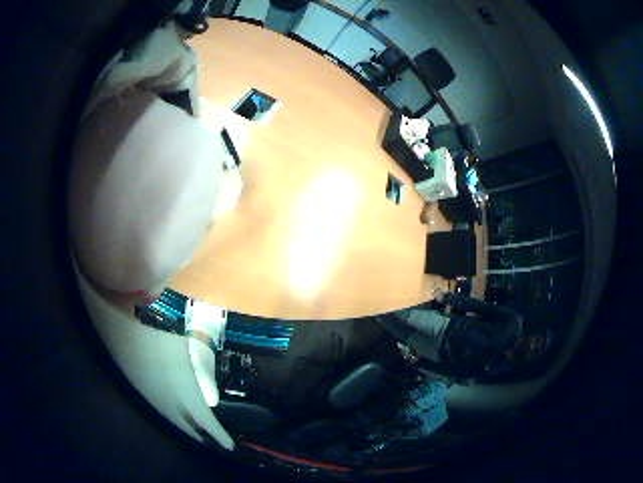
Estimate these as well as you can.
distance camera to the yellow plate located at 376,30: yellow plate not found
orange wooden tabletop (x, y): 322,212
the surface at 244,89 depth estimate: 43.9 cm
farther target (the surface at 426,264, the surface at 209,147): the surface at 426,264
